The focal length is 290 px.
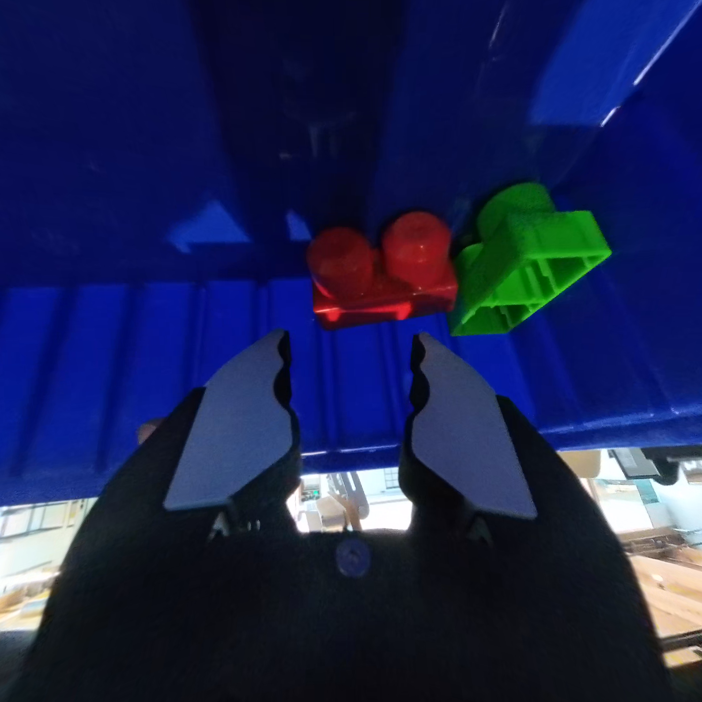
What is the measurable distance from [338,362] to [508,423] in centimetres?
8.5

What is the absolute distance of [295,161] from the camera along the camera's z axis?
10.0 cm

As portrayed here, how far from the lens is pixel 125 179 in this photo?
0.330 ft

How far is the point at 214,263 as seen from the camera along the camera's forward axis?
0.143 meters

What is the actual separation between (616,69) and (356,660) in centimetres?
14.7

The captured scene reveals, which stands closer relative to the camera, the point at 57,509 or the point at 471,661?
the point at 471,661

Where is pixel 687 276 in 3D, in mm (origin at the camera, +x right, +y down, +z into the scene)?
(92, -20, 81)

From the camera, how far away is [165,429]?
3.02 inches

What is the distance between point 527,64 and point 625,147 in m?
0.042

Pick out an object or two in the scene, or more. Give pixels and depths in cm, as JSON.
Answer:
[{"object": "blue bin", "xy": [114, 342], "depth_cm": 14.2}, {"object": "red two-stud block", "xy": [383, 281], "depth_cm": 12.9}, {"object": "green block", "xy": [528, 262], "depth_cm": 9.8}]

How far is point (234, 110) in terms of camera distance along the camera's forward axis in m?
0.085

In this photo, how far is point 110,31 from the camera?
68mm

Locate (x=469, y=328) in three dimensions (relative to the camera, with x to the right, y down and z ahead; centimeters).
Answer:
(6.2, -1.2, 15.4)

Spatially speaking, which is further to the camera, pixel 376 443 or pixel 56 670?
pixel 376 443

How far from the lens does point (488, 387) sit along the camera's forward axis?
9.5 cm

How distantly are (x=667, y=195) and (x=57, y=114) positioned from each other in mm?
172

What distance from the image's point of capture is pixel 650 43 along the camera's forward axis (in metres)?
0.078

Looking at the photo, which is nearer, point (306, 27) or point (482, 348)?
point (306, 27)
